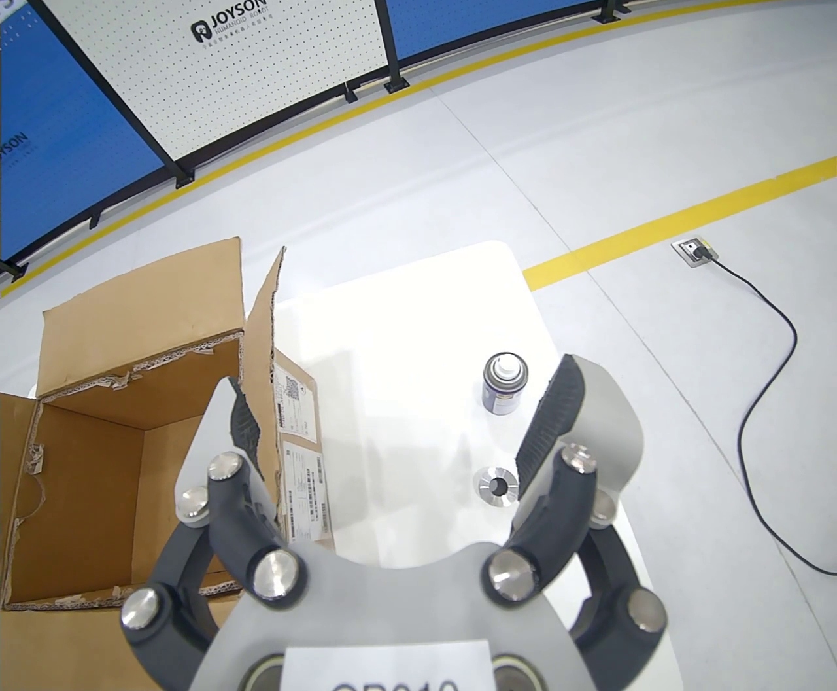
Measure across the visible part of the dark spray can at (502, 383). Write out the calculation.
Physical span ≈ 4.1 cm
Opposite edges: (483, 383), (526, 384)
Span in the image = √((526 - 483)² + (384 - 383)²) = 43 px
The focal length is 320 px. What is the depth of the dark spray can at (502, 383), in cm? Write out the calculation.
Distance = focal length · physical span / span in the image = 320 · 4.1 / 43 = 30.5 cm
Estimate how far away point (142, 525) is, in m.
0.42
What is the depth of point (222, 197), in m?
1.77
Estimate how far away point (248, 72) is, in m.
1.62
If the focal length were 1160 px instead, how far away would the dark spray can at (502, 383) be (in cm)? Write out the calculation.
Distance = focal length · physical span / span in the image = 1160 · 4.1 / 43 = 110.6 cm
